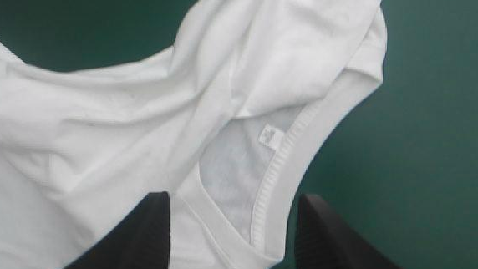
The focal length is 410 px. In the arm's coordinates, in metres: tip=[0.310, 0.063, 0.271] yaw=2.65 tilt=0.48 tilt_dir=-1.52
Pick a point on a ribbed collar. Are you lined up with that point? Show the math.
Ribbed collar: pixel (283, 179)
Going straight down, the gripper lands at: (294, 171)
Offset right in the picture ~ -0.007 m
Offset up in the picture ~ -0.005 m
Picture right, in the arm's axes = (cos(yaw), sin(yaw)) = (cos(2.65), sin(2.65)) = (-0.882, 0.472)
Picture up, in the arm's axes = (-sin(yaw), cos(yaw)) = (-0.472, -0.882)
Move = offset right * picture right + offset up * picture up = -0.007 * (-0.882, 0.472) + (-0.005) * (-0.472, -0.882) = (0.009, 0.001) m
Target = tip + move = (0.310, 0.063) + (0.009, 0.001) = (0.319, 0.064) m
Length of the move = sqrt(0.009**2 + 0.001**2) = 0.009 m
Lined up (within 0.02 m)? 0.009 < 0.02, so yes
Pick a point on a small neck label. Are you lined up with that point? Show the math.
Small neck label: pixel (271, 134)
Going straight down, the gripper lands at: (294, 171)
Offset right in the picture ~ -0.018 m
Offset up in the picture ~ 0.027 m
Picture right, in the arm's axes = (cos(yaw), sin(yaw)) = (cos(2.65), sin(2.65)) = (-0.882, 0.472)
Picture up, in the arm's axes = (-sin(yaw), cos(yaw)) = (-0.472, -0.882)
Move = offset right * picture right + offset up * picture up = -0.018 * (-0.882, 0.472) + 0.027 * (-0.472, -0.882) = (0.003, -0.032) m
Target = tip + move = (0.310, 0.063) + (0.003, -0.032) = (0.313, 0.031) m
Length of the move = sqrt(0.003**2 + (-0.032)**2) = 0.032 m
Lined up (within 0.02 m)? 0.032 >= 0.02, so no
